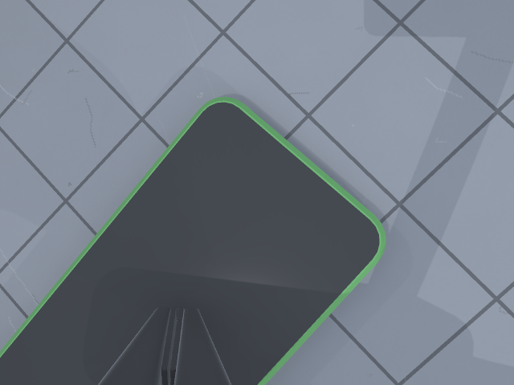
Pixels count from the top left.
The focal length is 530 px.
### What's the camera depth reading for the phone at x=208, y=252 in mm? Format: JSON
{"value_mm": 168}

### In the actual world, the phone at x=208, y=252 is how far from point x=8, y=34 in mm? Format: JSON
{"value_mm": 108}

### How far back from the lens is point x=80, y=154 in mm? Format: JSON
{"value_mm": 184}

